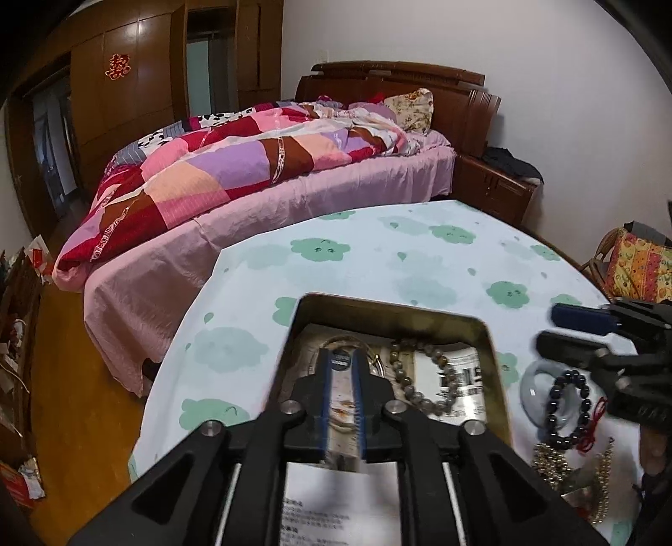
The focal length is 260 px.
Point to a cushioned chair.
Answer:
[639, 269]

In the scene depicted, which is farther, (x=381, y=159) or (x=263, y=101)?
(x=263, y=101)

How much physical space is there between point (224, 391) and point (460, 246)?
0.311m

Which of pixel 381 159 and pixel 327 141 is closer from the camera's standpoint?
pixel 327 141

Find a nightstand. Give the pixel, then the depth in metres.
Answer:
(496, 185), 1.201 metres

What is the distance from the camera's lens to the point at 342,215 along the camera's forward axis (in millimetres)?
346

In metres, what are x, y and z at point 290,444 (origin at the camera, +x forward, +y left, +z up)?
(0.066, 0.014, -0.045)

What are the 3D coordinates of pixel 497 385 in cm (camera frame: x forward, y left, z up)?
(14.1, -10.6, -6.4)

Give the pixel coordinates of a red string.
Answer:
(594, 424)

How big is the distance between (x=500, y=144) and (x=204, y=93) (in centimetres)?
358.9

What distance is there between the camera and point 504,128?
3.994 feet

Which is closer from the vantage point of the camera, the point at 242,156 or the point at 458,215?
the point at 458,215

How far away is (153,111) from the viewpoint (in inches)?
66.49

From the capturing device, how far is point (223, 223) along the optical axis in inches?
25.49

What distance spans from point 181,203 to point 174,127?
1326 mm

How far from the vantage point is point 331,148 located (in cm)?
91.2

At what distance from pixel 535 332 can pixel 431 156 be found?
1.291 meters

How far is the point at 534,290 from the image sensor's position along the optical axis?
0.857 feet

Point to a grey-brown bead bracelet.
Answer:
[450,378]

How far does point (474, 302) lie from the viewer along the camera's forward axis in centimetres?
24.8

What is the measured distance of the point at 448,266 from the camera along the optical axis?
11.19 inches

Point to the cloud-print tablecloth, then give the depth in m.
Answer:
[378, 252], 0.292 m

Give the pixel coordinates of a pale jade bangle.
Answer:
(531, 387)
